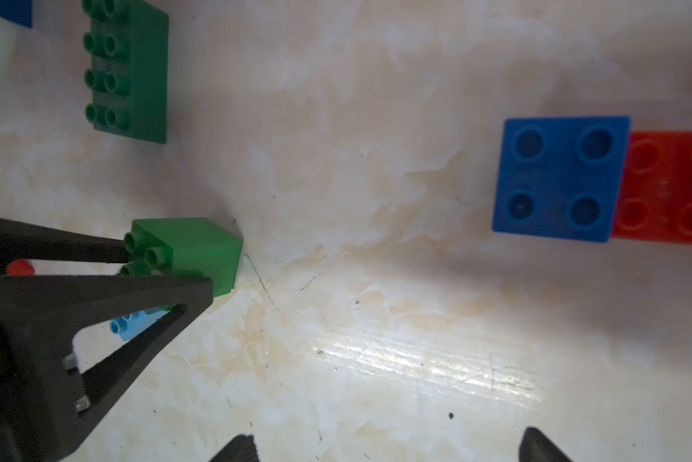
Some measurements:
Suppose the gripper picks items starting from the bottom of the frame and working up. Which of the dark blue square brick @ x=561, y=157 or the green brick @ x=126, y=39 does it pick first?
The dark blue square brick.
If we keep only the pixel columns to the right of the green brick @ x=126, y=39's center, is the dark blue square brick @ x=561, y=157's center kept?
Yes.
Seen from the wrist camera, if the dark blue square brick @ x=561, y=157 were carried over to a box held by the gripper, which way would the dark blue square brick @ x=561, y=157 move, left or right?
Left.
